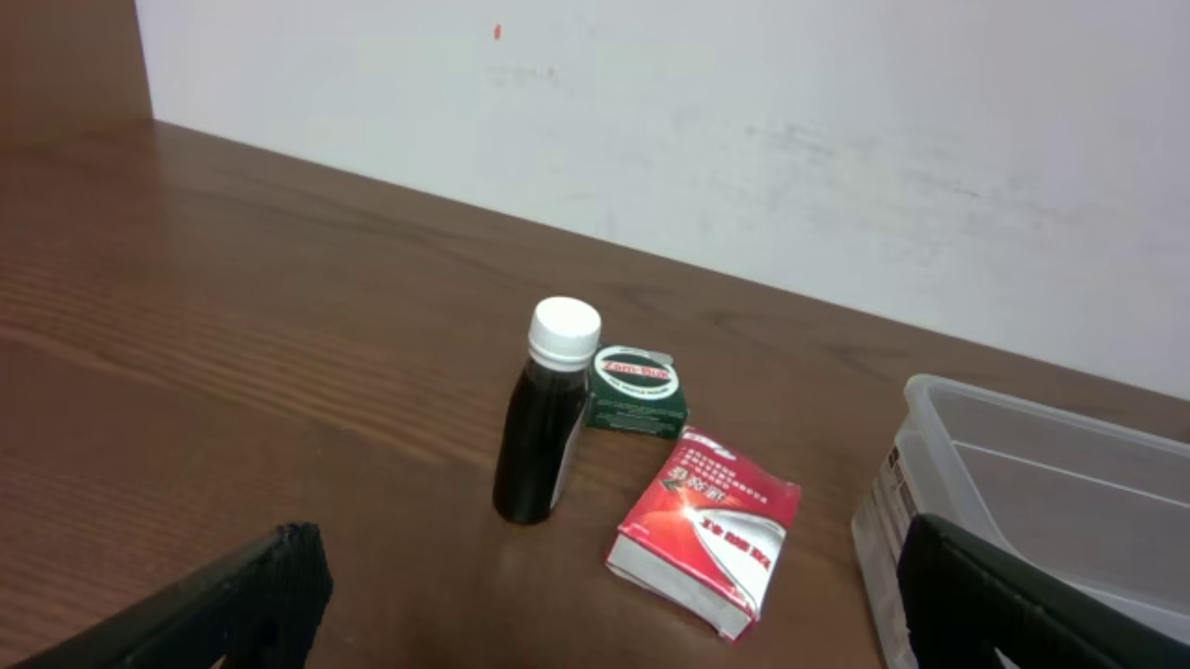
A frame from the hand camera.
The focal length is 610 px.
Question: Would a person carrying the red box at (696, 549) over to the container at (1060, 484) have to move it toward the right or the left side of the photo?
Answer: Right.

Question: which way does the red box at (696, 549) move in the image to get to the bottle at (543, 420), up or down?
Answer: Up.

Question: Is the width of the red box at (696, 549) smaller than 3 centimetres?
Answer: No.

Question: Find the bottle at (543, 420) in the image. Is the container at (1060, 484) to the right or left of it?
Answer: Right.

Question: Is the bottle at (543, 420) thinner than 4.5 centimetres in width?
Answer: Yes.

